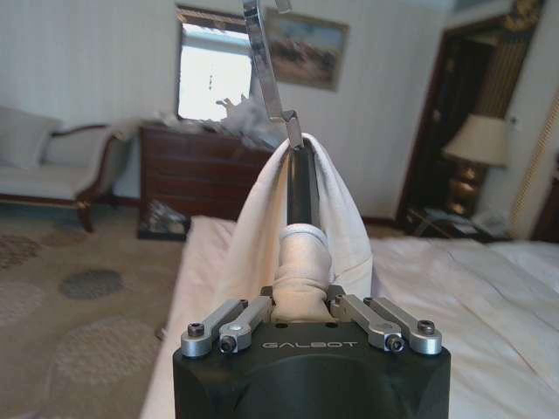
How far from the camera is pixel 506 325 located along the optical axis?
1143 millimetres

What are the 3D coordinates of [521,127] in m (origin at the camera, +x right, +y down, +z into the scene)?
(1.657, -0.597, 2.353)

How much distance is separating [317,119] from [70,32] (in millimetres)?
2304

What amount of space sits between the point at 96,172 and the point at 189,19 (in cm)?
153.8

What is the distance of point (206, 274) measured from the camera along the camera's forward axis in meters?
1.253

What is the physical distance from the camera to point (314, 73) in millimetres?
3299

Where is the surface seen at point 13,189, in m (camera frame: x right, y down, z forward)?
(-2.029, -0.186, 2.581)

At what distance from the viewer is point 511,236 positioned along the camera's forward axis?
2343mm

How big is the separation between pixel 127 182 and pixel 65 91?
3.101 feet

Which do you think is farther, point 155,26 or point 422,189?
point 422,189

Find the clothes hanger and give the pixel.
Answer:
[299, 175]

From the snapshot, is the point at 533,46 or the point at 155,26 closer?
the point at 533,46

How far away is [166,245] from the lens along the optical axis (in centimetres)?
275.3

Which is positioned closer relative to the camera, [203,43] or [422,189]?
[203,43]

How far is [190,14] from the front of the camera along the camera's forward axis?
2.922m

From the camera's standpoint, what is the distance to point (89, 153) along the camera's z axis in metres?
3.097

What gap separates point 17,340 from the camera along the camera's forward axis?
5.314ft

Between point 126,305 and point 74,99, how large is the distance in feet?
7.026
